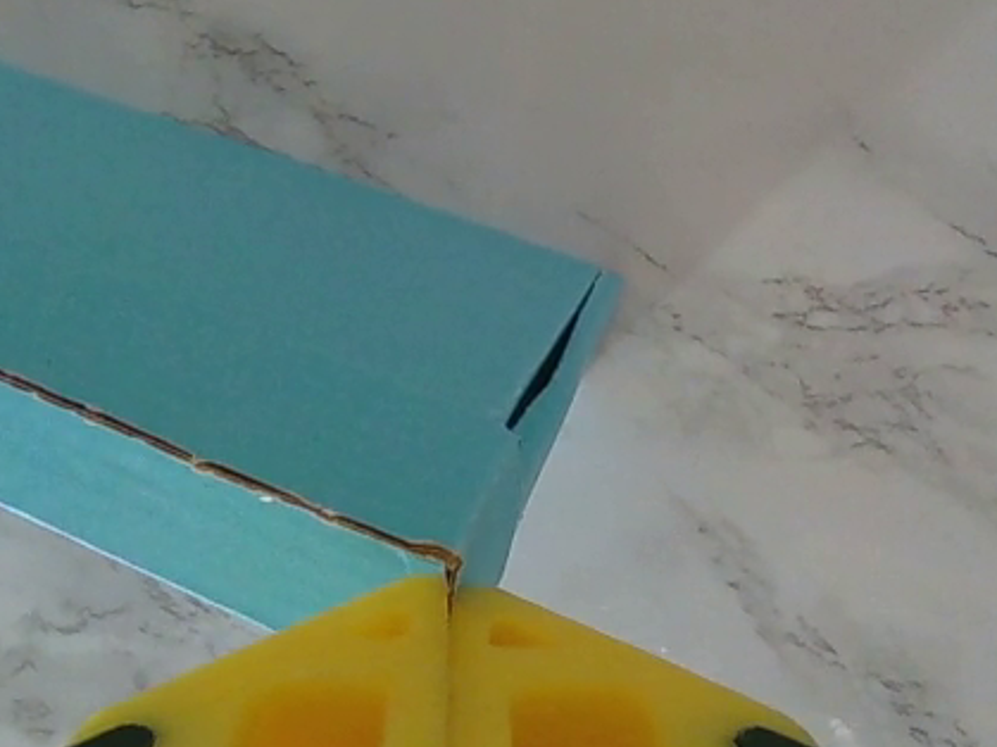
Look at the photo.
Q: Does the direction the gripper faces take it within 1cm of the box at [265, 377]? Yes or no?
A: no
